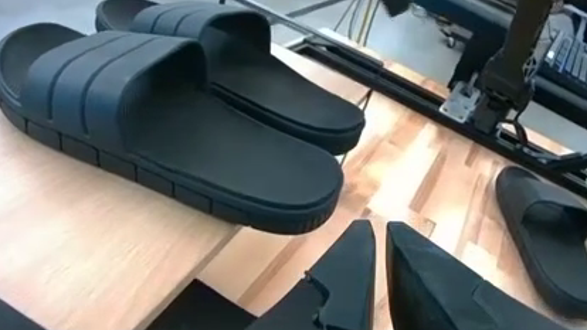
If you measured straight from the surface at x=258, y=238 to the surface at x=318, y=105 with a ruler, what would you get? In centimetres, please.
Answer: The distance is about 15.4 cm.
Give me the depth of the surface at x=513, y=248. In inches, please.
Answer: That's 21.0 in.
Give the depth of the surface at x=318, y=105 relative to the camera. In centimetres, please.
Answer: That's 39.9 cm.
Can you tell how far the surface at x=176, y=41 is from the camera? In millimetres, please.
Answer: I'd say 325 mm.
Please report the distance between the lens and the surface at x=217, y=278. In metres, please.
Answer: 0.421 m, roughly.
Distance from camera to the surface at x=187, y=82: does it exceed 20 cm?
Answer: Yes
